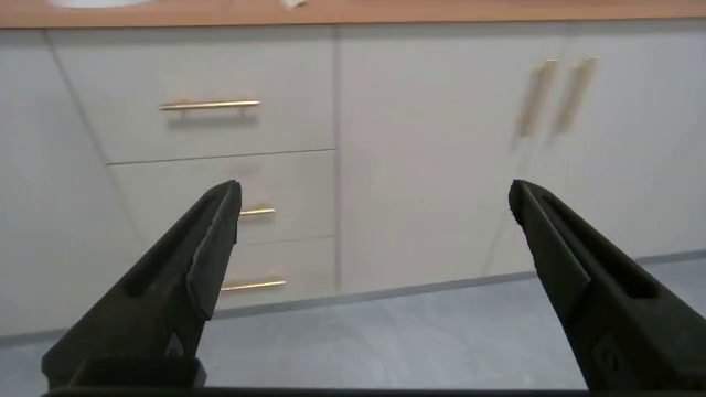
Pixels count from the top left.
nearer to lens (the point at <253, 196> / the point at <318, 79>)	point at <318, 79>
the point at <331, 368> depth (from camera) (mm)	874
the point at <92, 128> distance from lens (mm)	586
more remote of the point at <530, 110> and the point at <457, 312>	point at <457, 312>
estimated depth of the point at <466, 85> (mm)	646
